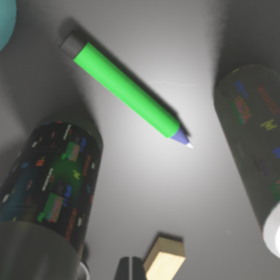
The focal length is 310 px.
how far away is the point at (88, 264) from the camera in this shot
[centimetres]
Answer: 36.8 centimetres
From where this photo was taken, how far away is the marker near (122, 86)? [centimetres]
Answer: 22.6 centimetres
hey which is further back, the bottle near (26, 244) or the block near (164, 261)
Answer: the block
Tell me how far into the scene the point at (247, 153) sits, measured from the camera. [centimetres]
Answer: 16.5 centimetres
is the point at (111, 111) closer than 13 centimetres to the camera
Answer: no
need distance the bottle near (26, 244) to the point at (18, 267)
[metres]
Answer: 0.011 metres
